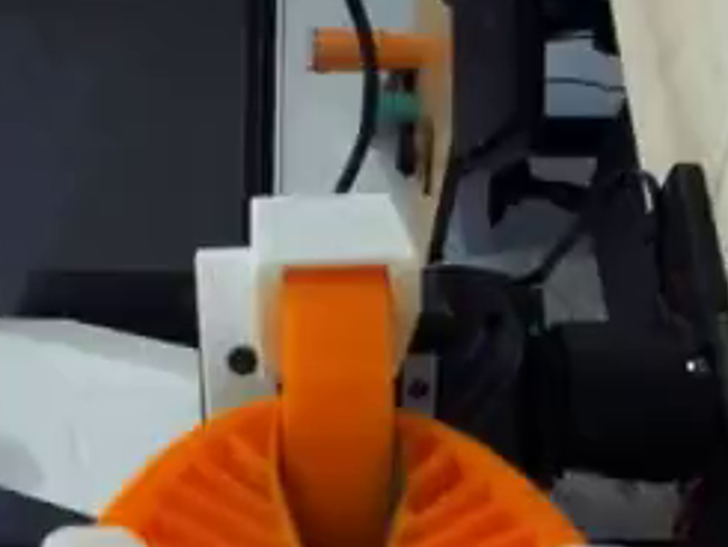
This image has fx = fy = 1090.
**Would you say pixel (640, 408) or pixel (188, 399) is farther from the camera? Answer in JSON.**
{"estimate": "pixel (640, 408)"}

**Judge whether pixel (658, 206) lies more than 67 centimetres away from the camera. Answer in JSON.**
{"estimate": false}

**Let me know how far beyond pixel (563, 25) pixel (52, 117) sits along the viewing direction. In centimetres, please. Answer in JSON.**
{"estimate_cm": 119.9}

